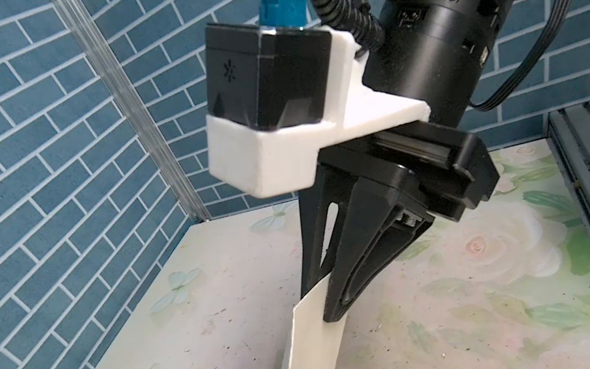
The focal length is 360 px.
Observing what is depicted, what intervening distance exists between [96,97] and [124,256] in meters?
0.296

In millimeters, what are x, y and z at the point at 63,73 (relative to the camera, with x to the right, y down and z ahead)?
(-424, -181, 698)

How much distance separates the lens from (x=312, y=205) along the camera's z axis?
198 mm

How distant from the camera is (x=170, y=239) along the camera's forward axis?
0.826 m

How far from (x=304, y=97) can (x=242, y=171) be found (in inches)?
1.13

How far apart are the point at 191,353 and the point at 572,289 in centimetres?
47.6

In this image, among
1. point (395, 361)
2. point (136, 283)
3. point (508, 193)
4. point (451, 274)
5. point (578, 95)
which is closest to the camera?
point (395, 361)

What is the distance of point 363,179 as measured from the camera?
0.178m

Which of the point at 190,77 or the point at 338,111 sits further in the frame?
the point at 190,77

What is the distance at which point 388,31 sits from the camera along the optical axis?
0.649 feet

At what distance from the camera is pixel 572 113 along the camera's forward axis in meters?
0.614

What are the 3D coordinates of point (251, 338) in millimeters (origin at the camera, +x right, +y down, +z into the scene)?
(-62, 204, 480)

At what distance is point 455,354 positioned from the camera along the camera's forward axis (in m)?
0.353

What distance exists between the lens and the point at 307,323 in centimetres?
17.4

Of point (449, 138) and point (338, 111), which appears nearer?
point (338, 111)

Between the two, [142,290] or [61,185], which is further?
[142,290]

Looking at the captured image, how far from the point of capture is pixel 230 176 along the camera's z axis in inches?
4.90

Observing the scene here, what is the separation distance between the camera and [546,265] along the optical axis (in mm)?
404

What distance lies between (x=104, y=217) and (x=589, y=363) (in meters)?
0.740

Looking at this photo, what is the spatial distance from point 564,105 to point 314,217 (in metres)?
0.614

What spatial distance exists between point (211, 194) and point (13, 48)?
434 mm

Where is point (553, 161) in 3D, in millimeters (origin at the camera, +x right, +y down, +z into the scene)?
(359, -23, 543)

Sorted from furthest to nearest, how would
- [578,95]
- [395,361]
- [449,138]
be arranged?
[578,95] → [395,361] → [449,138]
